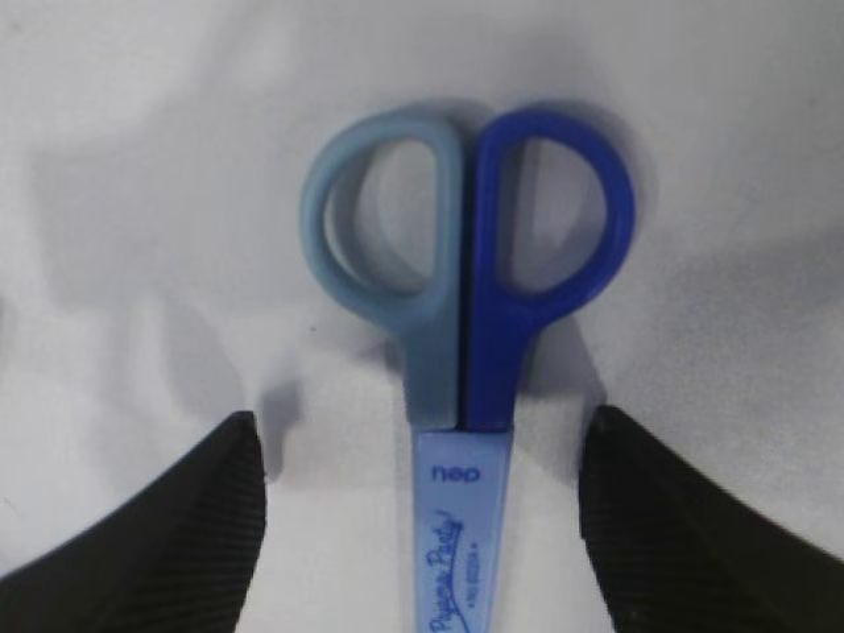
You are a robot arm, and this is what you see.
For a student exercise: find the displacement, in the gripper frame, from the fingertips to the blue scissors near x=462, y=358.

Right by 0.008m, up by 0.016m and back by 0.002m

